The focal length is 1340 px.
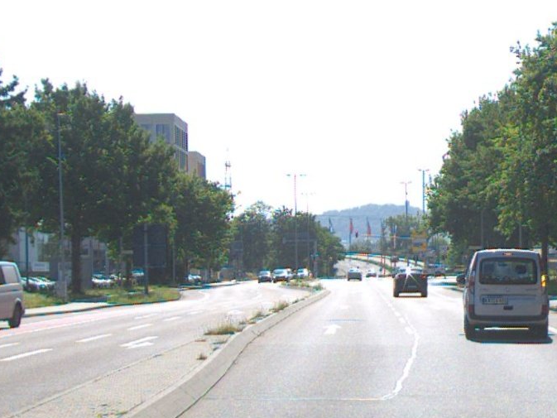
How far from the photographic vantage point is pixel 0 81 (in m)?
69.0

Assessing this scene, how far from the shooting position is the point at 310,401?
48.4 ft

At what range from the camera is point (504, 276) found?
88.7ft

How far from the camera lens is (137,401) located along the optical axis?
43.3 feet

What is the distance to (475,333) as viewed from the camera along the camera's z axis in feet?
89.5

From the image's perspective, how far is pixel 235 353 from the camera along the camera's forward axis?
71.2 feet

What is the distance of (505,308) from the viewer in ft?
88.0

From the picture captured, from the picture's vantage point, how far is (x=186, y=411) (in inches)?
546

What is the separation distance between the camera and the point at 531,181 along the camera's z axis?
7171cm
